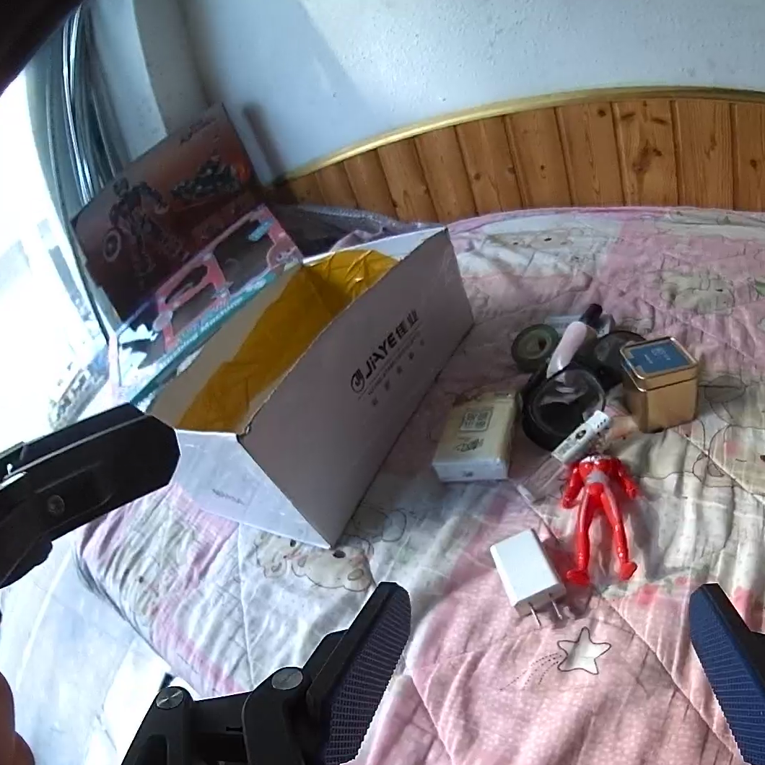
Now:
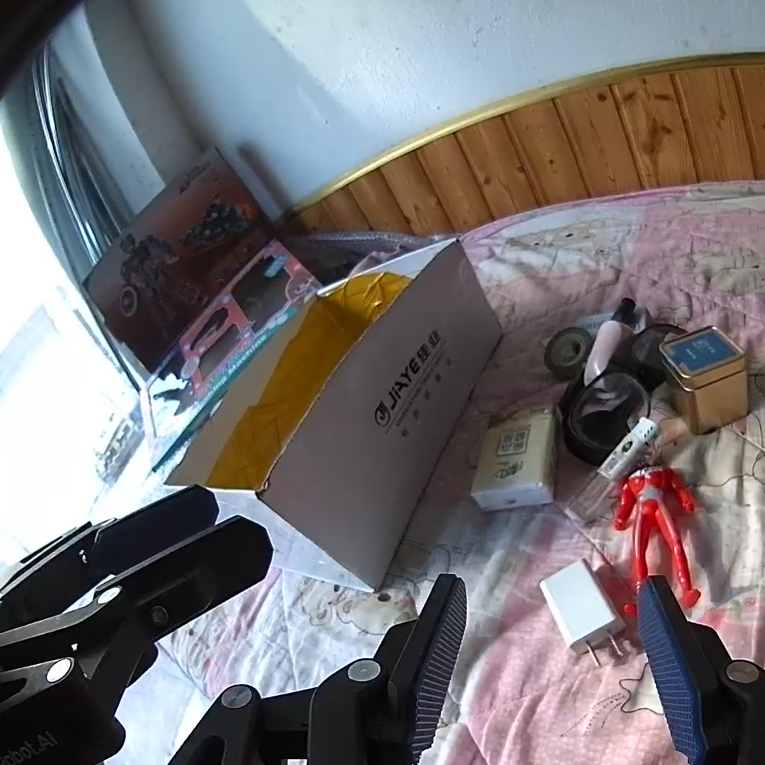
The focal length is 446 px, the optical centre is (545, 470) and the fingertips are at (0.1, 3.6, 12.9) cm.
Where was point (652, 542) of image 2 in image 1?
[596, 521]
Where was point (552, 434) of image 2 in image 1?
[512, 417]
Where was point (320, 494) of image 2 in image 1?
[293, 446]
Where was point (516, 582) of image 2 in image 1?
[467, 547]
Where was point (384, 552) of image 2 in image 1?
[342, 512]
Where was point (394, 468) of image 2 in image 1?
[360, 435]
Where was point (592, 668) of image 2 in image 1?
[533, 629]
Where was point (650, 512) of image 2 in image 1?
[596, 494]
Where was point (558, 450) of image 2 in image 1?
[516, 433]
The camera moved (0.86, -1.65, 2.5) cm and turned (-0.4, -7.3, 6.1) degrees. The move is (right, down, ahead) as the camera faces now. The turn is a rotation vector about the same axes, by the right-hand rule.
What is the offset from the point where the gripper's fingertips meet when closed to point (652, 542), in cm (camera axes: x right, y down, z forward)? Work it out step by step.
Same point in image 1: (596, 521)
Lens distortion: small
Corrected for the turn = (596, 521) rotated by (0.4, 7.3, -6.1) degrees = (660, 510)
Disparity in y = 510 - 542 = -32 px
Pixels from centre = 510 - 470 = 40 px
Depth = (focal length * move down - pixels from centre * move ahead) / disparity = (446 * (-1.65) - 40 * 2.5) / (-32) = (-735.9 - 100) / (-32) = -835.9 / (-32) = 26.1 cm
Right of the camera ~ 6.5 cm
Down from the camera ~ 4.3 cm
Offset = (right, down, depth) - fingertips = (6.5, 4.3, 26.1) - (0.1, 3.6, 12.9) = (6.4, 0.7, 13.2) cm
Between the fingers? no
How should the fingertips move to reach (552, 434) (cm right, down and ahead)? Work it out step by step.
Same point in image 1: (512, 417)
Lens distortion: small
Corrected for the turn = (512, 417) rotated by (0.4, 7.3, -6.1) degrees = (563, 415)
Disparity in y = 415 - 434 = -19 px
Pixels from centre = 415 - 470 = -55 px
Depth = (focal length * move down - pixels from centre * move ahead) / disparity = (446 * (-1.65) - (-55) * 2.5) / (-19) = (-735.9 - (-137.5)) / (-19) = -598.4 / (-19) = 31.5 cm
Right of the camera = (x - centre x) * depth / focal length = (552 - 545) * 31.5 / 446 = 0.5 cm
Down from the camera = (y - centre y) * depth / focal length = (434 - 470) * 31.5 / 446 = -2.5 cm
Offset = (right, down, depth) - fingertips = (0.5, -2.5, 31.5) - (0.1, 3.6, 12.9) = (0.4, -6.1, 18.6) cm
Between the fingers? no
